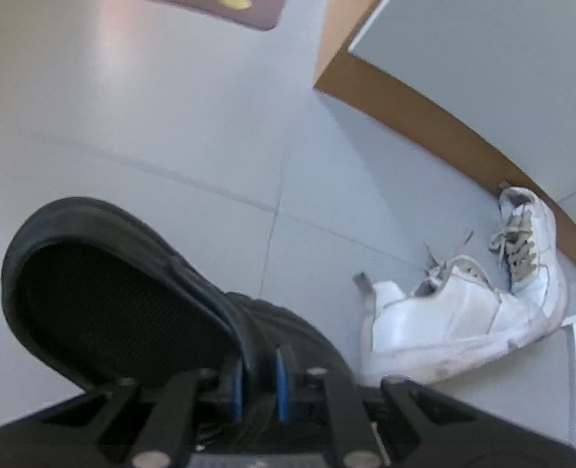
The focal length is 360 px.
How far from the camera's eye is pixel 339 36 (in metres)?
0.45

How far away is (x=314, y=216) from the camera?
0.41 metres

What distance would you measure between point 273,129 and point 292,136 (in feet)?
0.09

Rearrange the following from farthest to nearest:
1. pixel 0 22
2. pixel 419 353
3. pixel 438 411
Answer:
1. pixel 0 22
2. pixel 419 353
3. pixel 438 411

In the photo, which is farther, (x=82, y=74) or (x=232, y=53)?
(x=232, y=53)

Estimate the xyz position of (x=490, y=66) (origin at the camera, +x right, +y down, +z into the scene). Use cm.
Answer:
(26.3, -22.0, 37.3)

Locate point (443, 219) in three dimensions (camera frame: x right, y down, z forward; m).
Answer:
(0.233, -0.025, 0.503)

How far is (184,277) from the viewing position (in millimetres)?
115

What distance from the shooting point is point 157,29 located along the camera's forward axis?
0.43 metres

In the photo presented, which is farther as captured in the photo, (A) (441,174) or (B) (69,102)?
(A) (441,174)

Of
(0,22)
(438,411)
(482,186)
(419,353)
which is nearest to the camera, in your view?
(438,411)

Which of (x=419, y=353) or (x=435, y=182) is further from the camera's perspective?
(x=435, y=182)

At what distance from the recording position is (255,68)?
0.47 m

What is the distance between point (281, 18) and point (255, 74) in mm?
182

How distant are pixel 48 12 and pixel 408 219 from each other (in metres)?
0.62

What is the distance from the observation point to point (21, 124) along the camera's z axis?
1.005 feet

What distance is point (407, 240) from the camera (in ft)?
1.49

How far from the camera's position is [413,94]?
0.46 m

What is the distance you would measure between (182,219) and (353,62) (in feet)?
1.00

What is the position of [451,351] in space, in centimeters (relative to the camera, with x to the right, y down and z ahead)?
(15.7, 10.7, 30.3)

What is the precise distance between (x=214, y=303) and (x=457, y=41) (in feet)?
1.40

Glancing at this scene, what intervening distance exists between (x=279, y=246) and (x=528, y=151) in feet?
1.44

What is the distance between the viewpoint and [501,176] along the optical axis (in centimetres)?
54.8
